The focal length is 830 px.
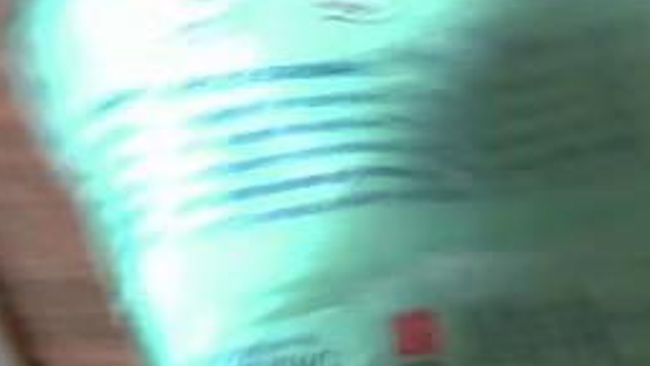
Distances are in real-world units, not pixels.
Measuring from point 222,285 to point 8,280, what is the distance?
51 mm

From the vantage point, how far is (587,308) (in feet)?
0.330

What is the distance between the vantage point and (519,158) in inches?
4.03

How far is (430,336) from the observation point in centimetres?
10.7

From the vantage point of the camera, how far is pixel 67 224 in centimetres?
14.3

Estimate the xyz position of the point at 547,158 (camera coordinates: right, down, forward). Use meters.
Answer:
(0.028, -0.003, 0.101)

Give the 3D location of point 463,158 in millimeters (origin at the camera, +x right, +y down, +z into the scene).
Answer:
(18, -3, 105)

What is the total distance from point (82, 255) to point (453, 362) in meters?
0.068

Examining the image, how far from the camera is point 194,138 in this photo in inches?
4.63

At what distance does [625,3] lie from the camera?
9.6 cm

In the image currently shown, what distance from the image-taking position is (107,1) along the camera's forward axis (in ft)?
0.399

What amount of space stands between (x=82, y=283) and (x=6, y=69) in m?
0.036

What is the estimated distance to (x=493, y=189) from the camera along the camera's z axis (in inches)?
4.09

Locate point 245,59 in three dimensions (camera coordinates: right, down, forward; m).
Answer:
(-0.010, -0.016, 0.112)

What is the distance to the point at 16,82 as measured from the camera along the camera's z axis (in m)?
0.142
